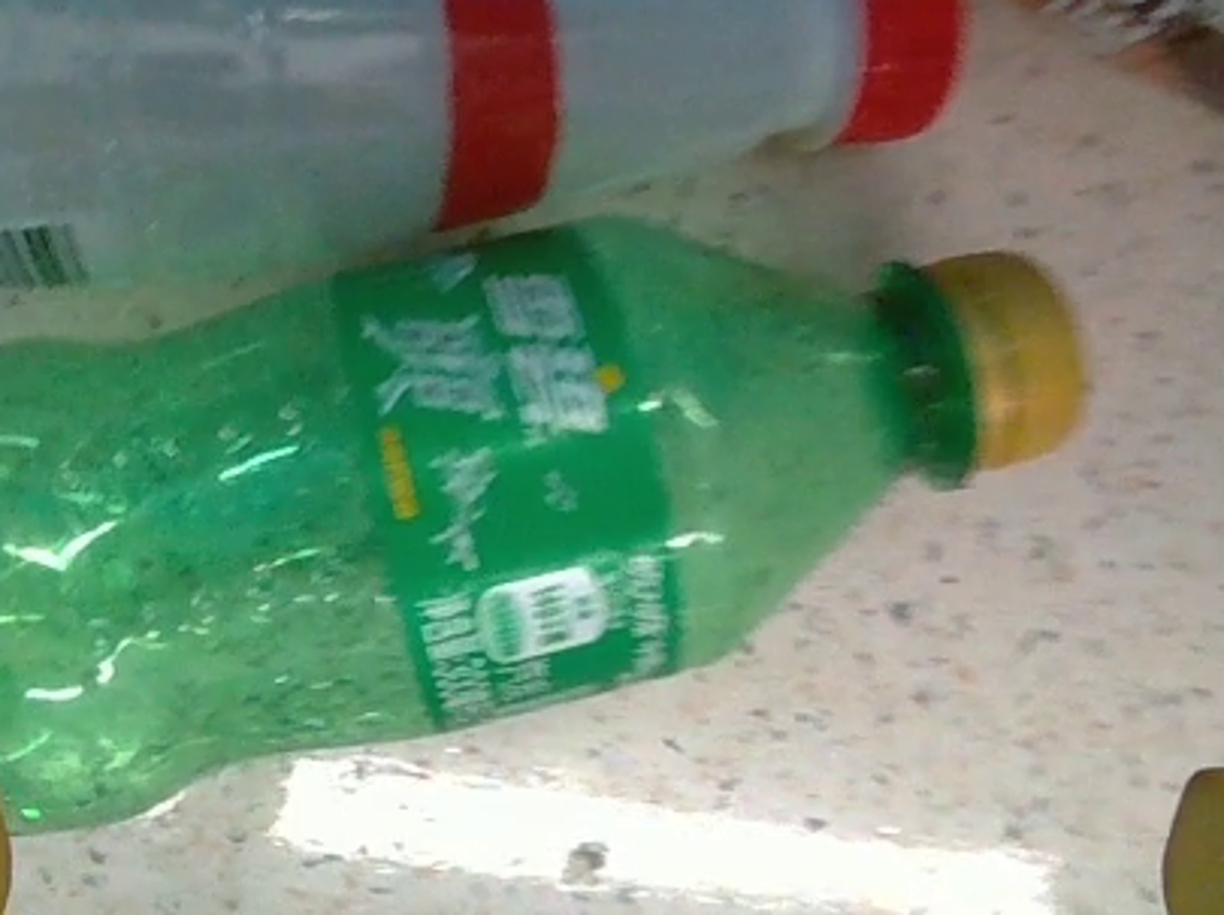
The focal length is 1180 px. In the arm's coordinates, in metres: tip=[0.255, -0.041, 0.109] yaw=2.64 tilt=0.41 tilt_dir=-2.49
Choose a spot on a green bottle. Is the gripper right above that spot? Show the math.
Green bottle: at (415, 523)
Spot straight below the gripper: (513, 653)
Offset right in the image ≈ -0.011 m
Offset up in the image ≈ 0.017 m
Image right, in the arm's axes = (cos(yaw), sin(yaw)) = (cos(2.64), sin(2.64)) = (-0.877, 0.481)
Image up, in the arm's axes = (-sin(yaw), cos(yaw)) = (-0.481, -0.877)
Move = offset right × image right + offset up × image up = -0.011 × (-0.877, 0.481) + 0.017 × (-0.481, -0.877) = (0.001, -0.020) m
Goal = tip + move = (0.255, -0.041) + (0.001, -0.020) = (0.256, -0.061) m
Length of the move = √(0.001² + (-0.020)²) = 0.02002 m
Lined up (within 0.02 m)? 0.02002 ≥ 0.02, so no
